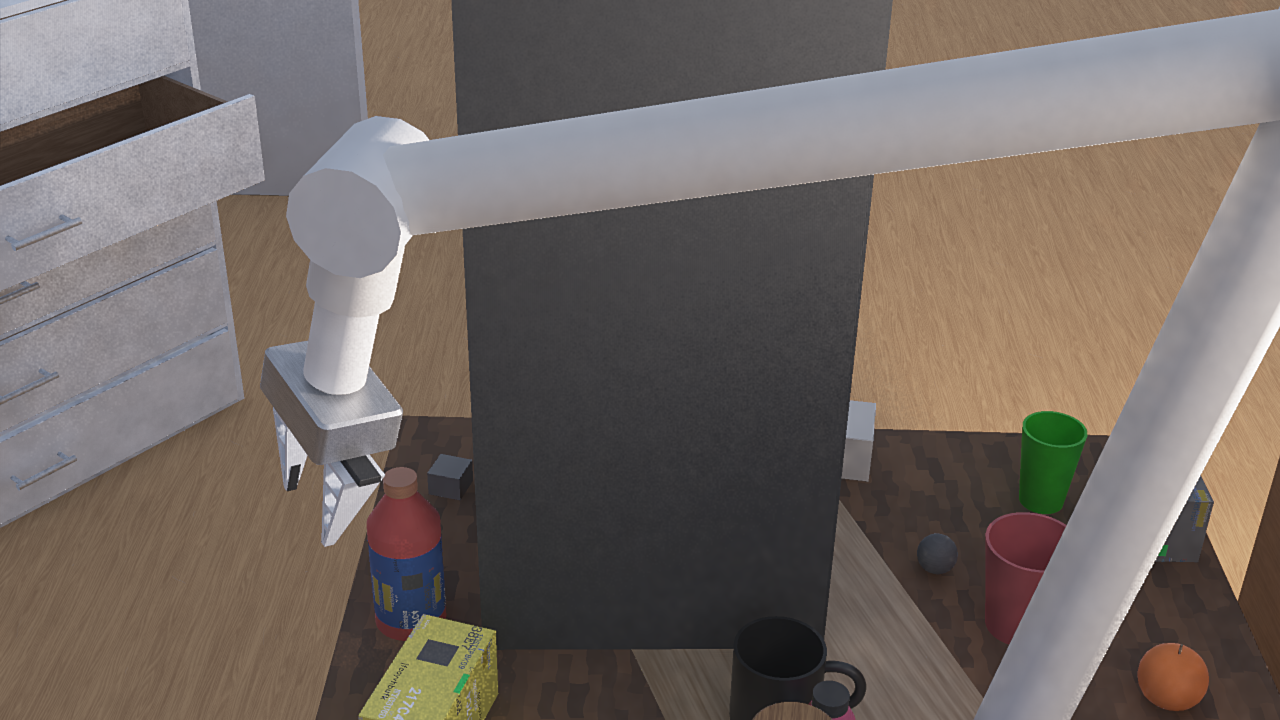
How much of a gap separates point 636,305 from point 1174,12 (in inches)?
158.34

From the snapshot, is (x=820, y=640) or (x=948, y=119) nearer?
(x=948, y=119)

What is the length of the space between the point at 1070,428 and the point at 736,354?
1.674 feet

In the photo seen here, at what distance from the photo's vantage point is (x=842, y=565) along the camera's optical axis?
1550mm

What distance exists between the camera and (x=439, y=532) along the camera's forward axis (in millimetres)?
1415

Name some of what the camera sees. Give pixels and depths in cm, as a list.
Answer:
- mug [781,658]: 138.9 cm
- block [859,441]: 164.4 cm

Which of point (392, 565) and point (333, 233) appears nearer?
point (333, 233)

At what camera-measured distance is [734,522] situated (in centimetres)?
136.6

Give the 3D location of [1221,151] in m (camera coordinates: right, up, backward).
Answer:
(1.458, 0.523, -3.911)

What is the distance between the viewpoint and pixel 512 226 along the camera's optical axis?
47.49 inches

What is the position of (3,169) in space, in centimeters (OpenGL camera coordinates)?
(-101.3, 30.3, -248.3)

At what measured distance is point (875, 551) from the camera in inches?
61.80

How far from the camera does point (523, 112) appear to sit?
115.6 centimetres

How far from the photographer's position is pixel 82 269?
8.193 ft

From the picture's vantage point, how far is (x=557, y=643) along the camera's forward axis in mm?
1437

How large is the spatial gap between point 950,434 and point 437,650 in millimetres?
688

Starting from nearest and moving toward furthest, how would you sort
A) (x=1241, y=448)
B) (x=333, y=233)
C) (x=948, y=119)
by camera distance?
(x=948, y=119)
(x=333, y=233)
(x=1241, y=448)

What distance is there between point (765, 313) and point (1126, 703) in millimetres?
501
